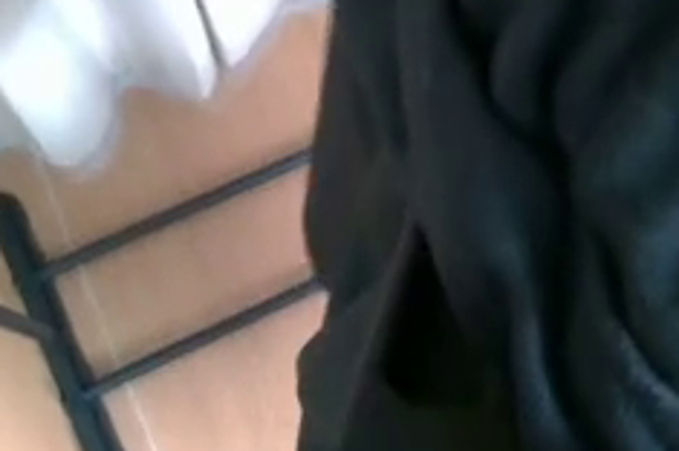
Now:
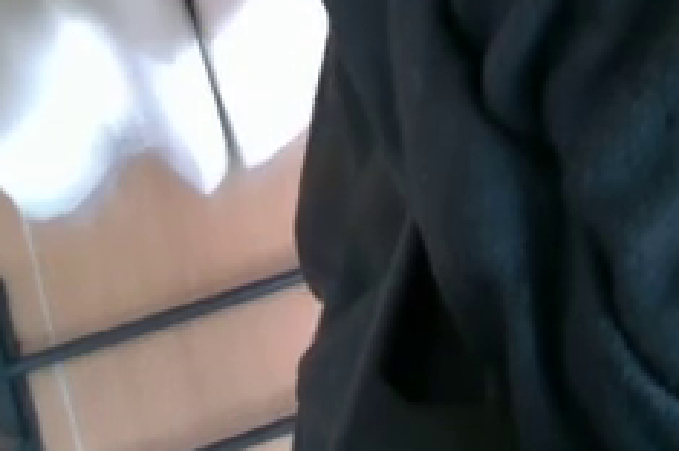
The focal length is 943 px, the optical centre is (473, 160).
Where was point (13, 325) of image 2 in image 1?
[34, 236]
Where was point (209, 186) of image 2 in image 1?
[198, 96]
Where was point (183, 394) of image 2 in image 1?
[196, 281]
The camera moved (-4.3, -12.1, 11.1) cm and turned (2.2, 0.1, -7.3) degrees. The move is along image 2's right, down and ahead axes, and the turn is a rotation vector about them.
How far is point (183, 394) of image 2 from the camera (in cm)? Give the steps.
Match in image 1: (196, 281)
Lens distortion: small
With the camera's turn undone = (196, 281) rotated by (-2.2, -0.1, 7.3) degrees = (177, 281)
Disparity in y = 281 - 394 = -113 px
Pixels from centre = 281 - 160 = 121 px
Depth = (focal length * move down - pixels from centre * move ahead) / disparity = (943 * (-12.1) - 121 * 11.1) / (-113) = (-11410.3 - 1343.1) / (-113) = -12753.4 / (-113) = 112.9 cm
